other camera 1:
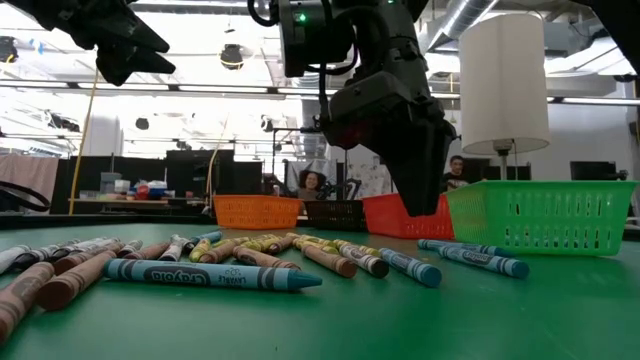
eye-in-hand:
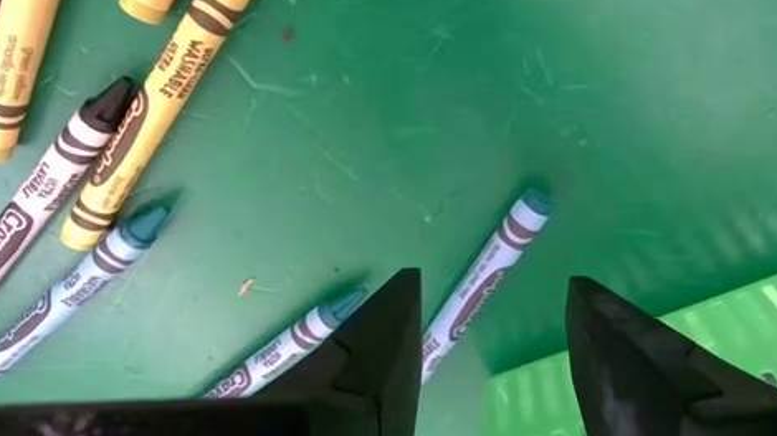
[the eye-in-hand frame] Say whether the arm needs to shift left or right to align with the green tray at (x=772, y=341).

Right.

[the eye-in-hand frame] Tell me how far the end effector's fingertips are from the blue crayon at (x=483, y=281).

~1.2 inches.

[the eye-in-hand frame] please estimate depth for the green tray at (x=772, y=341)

~5.1 inches.

